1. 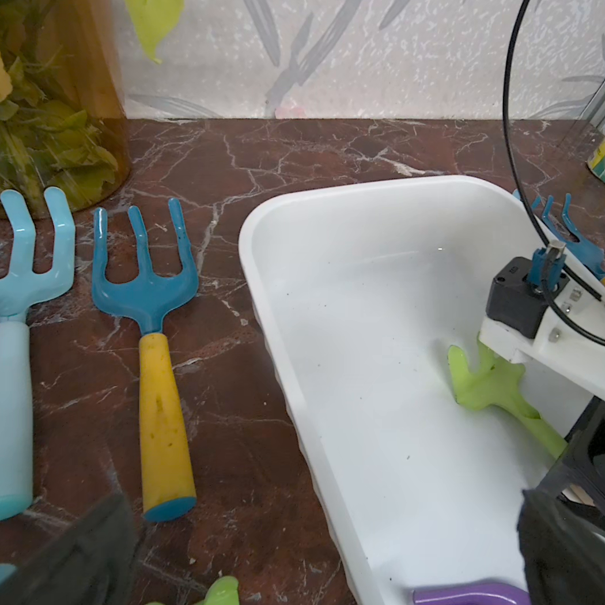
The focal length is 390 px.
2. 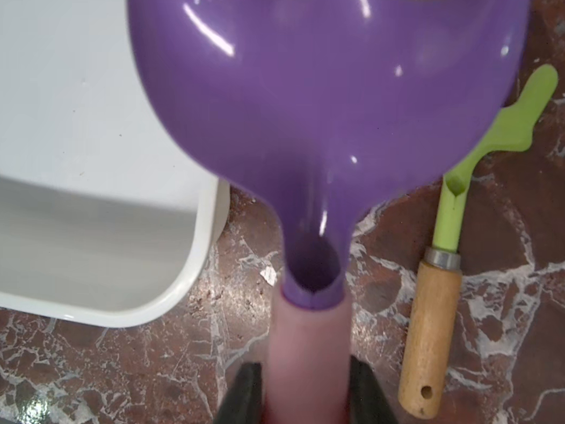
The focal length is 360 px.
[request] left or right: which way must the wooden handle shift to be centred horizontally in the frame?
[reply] left
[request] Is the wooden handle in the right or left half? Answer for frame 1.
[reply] left
